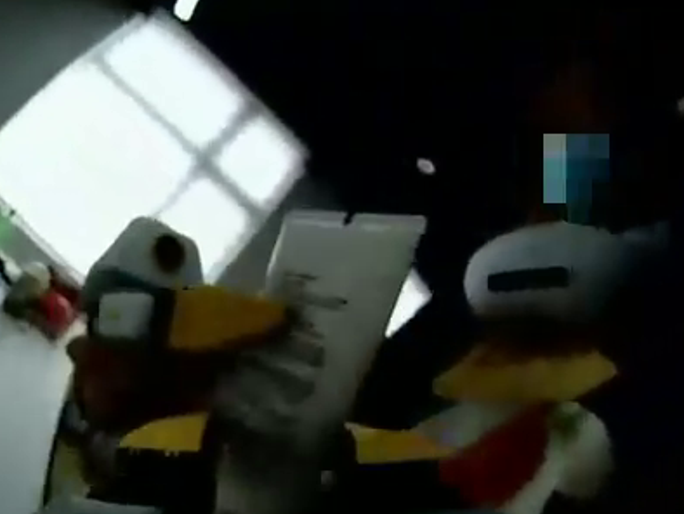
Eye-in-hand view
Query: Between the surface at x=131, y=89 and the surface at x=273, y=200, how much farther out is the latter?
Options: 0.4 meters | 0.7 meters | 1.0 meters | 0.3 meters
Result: 0.7 meters
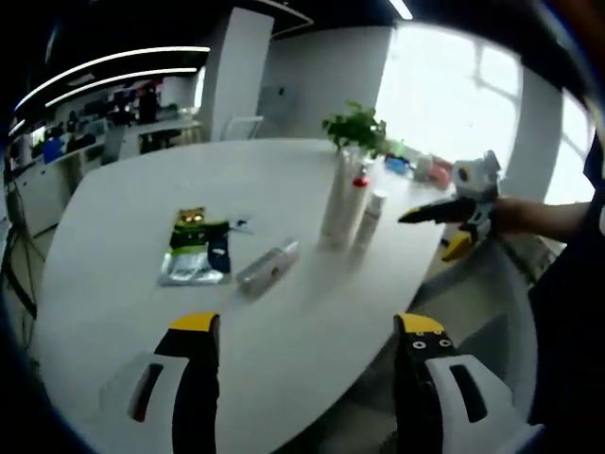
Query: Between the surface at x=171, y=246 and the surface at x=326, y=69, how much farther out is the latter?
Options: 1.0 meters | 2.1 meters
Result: 2.1 meters
